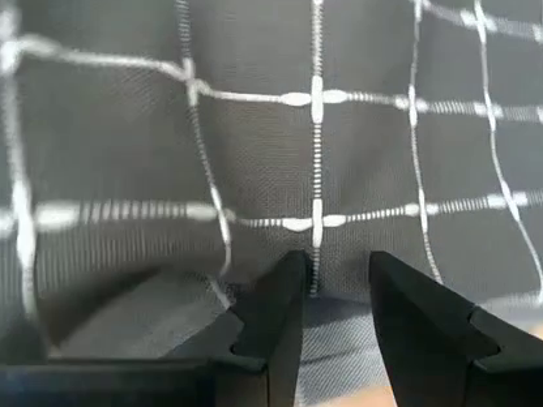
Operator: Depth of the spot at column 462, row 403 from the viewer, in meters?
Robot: 0.057 meters.
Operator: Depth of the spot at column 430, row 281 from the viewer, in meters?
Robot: 0.082 meters.
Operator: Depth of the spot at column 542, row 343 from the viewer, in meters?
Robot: 0.058 meters.
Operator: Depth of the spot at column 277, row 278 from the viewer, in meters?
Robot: 0.085 meters.
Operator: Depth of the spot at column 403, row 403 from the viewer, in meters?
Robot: 0.079 meters.
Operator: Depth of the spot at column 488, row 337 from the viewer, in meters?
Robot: 0.060 meters.
